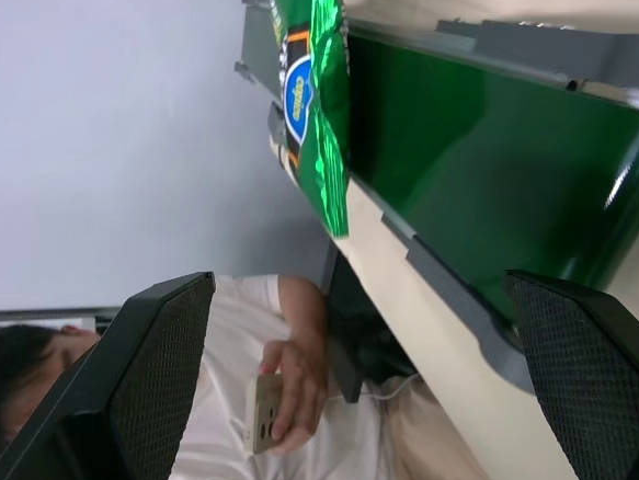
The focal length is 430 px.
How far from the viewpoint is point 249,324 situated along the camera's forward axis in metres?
0.759

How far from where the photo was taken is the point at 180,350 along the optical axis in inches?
3.15

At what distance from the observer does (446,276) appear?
163 mm

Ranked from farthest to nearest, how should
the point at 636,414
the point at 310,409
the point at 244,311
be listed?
the point at 244,311 > the point at 310,409 > the point at 636,414

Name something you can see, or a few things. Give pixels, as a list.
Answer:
- bag (318, 99)

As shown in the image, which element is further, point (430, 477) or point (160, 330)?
point (430, 477)

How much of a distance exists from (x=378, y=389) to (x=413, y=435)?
9.6 centimetres

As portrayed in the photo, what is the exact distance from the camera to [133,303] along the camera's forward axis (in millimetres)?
77

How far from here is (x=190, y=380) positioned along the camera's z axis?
8.4 centimetres

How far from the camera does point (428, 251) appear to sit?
175 mm

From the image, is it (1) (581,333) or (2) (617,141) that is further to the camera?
(2) (617,141)

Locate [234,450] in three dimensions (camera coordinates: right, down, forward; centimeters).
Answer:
(-12.6, 31.1, 62.9)

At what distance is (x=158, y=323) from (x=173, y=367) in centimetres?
1.0

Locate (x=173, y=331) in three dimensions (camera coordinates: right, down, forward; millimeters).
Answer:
(-26, 17, 77)

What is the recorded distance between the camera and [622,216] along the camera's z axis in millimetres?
105

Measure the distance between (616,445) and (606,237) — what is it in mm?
60

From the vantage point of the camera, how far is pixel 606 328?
6.8 cm

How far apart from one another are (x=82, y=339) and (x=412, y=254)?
24.49 inches
